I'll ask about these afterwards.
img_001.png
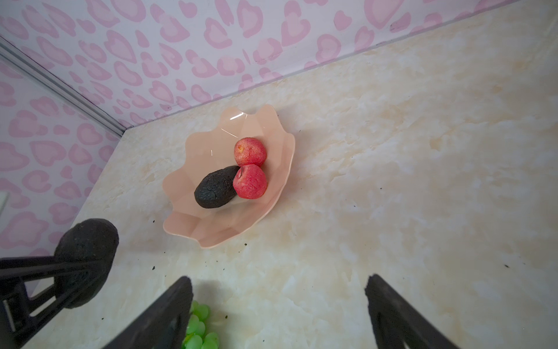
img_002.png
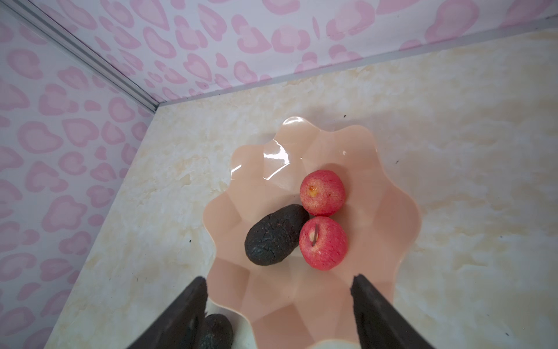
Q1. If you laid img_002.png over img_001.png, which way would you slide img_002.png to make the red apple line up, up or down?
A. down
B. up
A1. B.

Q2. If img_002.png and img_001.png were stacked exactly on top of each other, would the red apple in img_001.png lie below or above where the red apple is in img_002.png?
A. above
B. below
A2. A.

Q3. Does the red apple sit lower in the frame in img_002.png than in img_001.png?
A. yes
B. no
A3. A.

